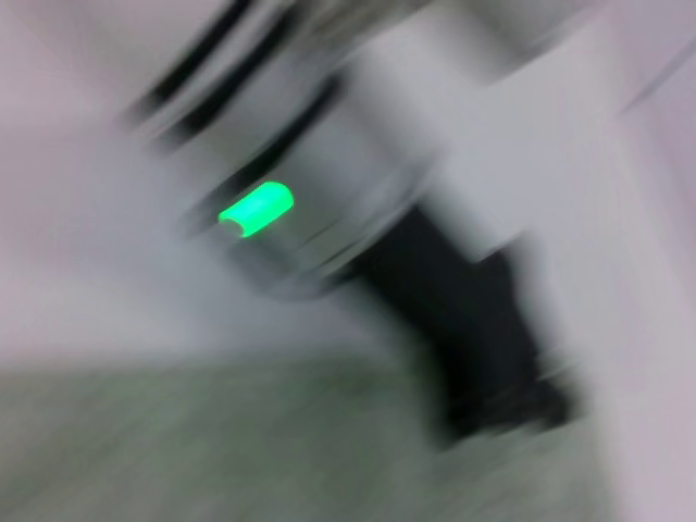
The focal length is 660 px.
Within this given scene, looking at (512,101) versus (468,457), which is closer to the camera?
(468,457)

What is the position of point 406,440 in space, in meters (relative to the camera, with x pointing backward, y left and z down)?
(-0.306, -0.024, 0.083)

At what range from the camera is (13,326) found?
0.267 metres

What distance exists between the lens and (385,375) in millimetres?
318

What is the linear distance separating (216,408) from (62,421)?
5.9 centimetres

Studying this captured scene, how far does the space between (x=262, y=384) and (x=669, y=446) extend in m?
0.242

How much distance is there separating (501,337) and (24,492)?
0.193m

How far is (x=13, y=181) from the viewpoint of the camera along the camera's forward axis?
29.7cm

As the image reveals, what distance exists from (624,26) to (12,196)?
1.695ft

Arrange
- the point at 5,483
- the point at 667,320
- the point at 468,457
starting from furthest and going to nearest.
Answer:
the point at 667,320 → the point at 468,457 → the point at 5,483

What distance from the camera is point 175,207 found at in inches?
12.63

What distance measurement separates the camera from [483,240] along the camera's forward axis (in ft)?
1.314

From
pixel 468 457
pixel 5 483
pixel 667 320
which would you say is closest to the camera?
pixel 5 483

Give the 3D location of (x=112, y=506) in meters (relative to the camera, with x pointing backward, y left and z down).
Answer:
(-0.249, 0.091, 0.091)

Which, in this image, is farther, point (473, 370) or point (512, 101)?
point (512, 101)

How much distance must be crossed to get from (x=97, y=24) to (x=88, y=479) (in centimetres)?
24.1

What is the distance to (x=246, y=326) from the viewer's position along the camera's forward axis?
304 mm

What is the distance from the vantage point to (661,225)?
0.472m

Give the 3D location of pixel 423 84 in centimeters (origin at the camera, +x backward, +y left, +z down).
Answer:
(-44.6, -4.6, -12.0)

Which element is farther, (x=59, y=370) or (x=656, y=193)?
(x=656, y=193)

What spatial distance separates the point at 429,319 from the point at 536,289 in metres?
0.146

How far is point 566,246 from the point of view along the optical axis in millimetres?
426

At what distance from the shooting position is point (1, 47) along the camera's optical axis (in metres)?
0.330
